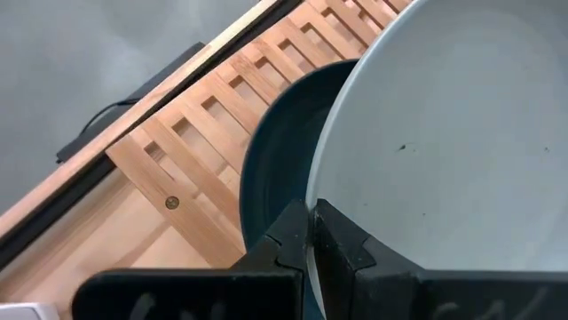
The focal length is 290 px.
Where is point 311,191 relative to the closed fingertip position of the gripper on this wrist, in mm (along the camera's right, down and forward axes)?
(-1, -9, -8)

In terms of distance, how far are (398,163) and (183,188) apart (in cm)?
14.1

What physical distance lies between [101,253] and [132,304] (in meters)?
0.349

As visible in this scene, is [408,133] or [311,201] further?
[408,133]

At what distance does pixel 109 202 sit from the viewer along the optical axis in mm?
329

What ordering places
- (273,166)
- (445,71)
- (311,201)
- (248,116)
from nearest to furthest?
(311,201)
(445,71)
(273,166)
(248,116)

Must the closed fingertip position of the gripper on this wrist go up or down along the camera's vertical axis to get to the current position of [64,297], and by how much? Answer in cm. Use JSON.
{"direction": "down", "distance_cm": 12.4}

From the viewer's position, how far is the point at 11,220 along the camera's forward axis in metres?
0.303

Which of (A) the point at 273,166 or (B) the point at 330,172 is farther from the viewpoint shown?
(A) the point at 273,166

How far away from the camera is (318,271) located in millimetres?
89

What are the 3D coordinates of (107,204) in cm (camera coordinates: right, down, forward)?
(-20.5, 4.9, 32.8)

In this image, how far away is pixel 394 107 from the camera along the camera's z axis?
0.385 feet

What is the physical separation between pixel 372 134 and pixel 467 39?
2.30 inches

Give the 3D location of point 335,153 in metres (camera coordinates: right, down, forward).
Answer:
(0.018, -0.003, 0.108)

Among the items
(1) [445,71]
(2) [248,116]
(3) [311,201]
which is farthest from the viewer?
(2) [248,116]

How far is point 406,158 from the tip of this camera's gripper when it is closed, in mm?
52

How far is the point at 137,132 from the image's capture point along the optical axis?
19.5 cm

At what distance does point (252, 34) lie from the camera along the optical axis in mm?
409

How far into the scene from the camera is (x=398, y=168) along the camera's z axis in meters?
0.127

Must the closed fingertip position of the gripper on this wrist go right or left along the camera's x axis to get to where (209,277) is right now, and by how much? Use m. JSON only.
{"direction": "left", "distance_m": 0.019}

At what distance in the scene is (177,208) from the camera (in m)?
0.195

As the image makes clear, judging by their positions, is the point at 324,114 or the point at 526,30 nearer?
the point at 526,30

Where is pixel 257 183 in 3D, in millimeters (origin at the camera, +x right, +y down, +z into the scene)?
(-16, 12, 160)

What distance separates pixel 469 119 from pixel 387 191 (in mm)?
54

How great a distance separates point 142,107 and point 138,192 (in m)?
0.104

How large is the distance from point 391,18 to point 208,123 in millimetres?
194

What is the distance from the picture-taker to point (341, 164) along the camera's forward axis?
111 millimetres
